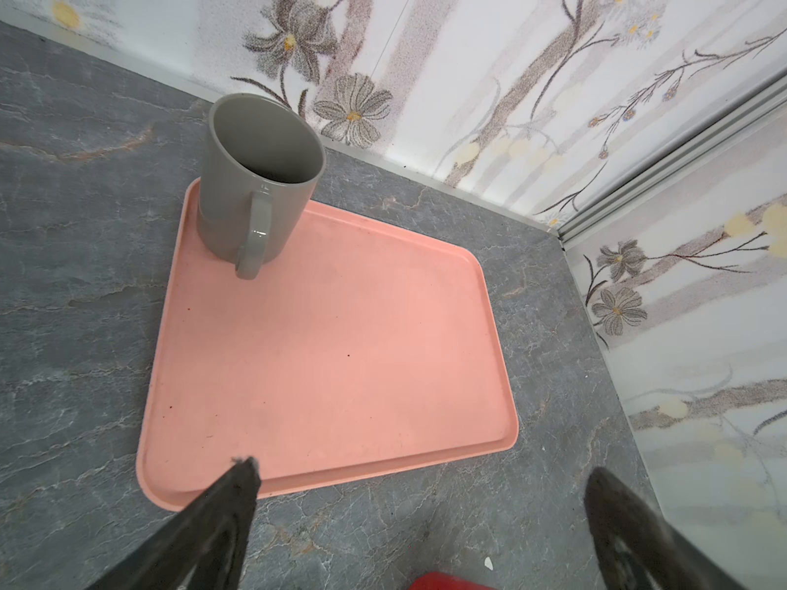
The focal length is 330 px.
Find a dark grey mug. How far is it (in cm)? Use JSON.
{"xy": [259, 178], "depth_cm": 22.1}
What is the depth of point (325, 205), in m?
0.379
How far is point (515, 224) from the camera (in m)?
0.673
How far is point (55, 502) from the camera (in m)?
0.190
